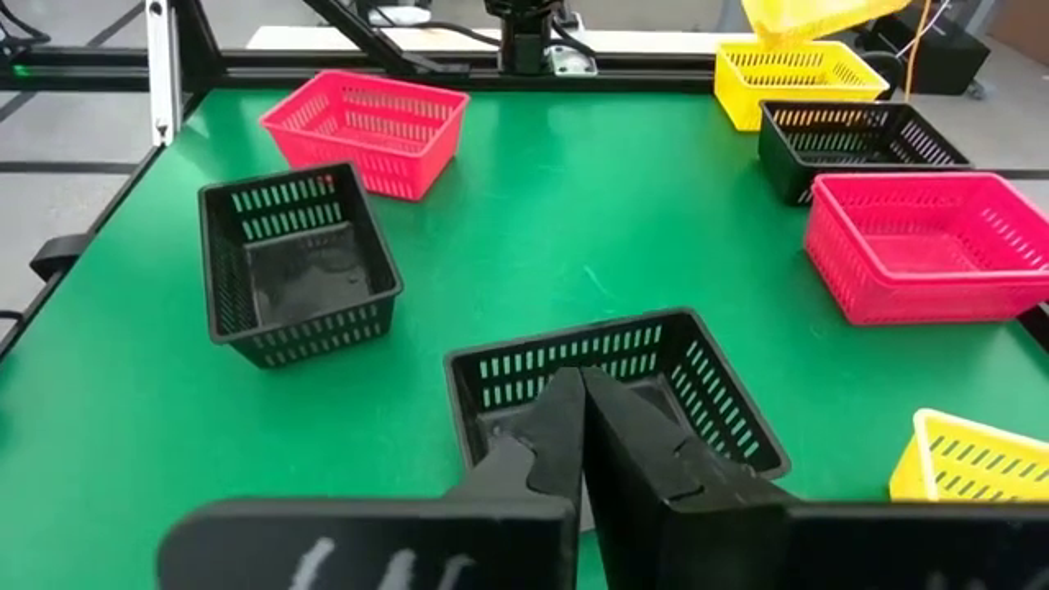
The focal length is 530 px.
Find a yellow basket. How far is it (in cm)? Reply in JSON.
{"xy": [813, 72], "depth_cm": 59.4}
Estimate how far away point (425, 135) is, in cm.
50.7
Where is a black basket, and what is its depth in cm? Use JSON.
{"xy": [300, 271], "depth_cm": 39.1}
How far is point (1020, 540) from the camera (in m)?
0.035
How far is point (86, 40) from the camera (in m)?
2.402
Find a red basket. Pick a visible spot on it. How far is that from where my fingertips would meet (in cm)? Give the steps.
Where the fingertips would meet: pixel (578, 388), depth ≈ 10.9 cm
Red basket: pixel (372, 122), depth ≈ 51.7 cm
Forward = object depth - fingertip depth = 51.7 - 10.9 = 40.8 cm
Right of the fingertips ≈ -16.1 cm
Down from the fingertips ≈ -19.0 cm
Distance = sqrt(forward^2 + right^2 + down^2) = sqrt(40.8^2 + (-16.1)^2 + (-19.0)^2) = 47.8 cm
